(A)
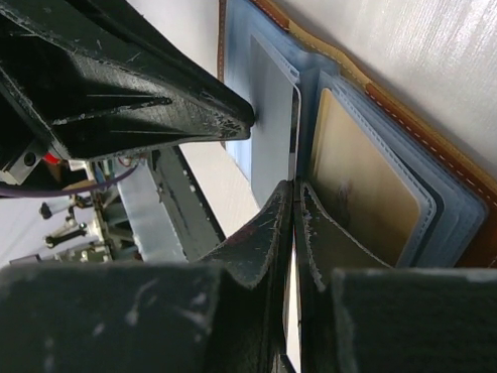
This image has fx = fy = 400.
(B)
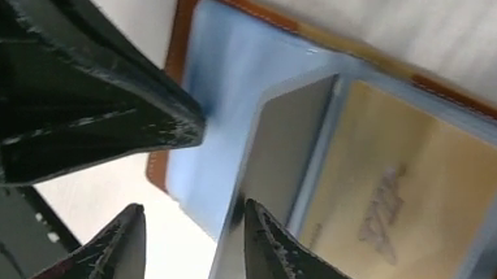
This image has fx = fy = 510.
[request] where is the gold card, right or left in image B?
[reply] right
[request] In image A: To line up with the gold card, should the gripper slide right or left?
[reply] right
